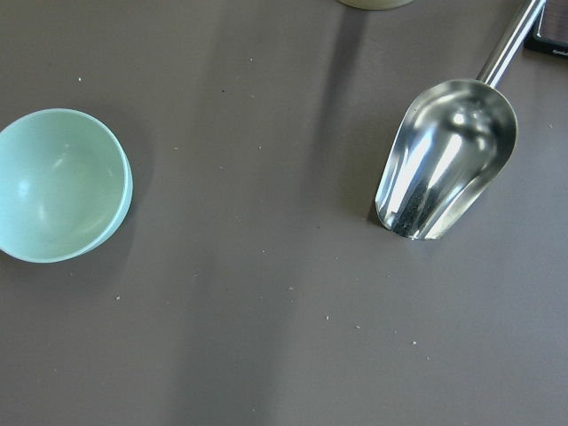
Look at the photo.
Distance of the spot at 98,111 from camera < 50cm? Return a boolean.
True
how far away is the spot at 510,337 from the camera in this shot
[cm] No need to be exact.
Approximately 37cm.
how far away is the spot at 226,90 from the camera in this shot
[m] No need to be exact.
0.39m, roughly.
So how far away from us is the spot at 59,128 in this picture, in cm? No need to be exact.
38cm from the camera.
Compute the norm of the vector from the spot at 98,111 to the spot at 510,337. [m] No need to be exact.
It comes to 0.44m.
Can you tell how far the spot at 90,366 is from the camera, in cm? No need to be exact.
It's roughly 37cm from the lens.
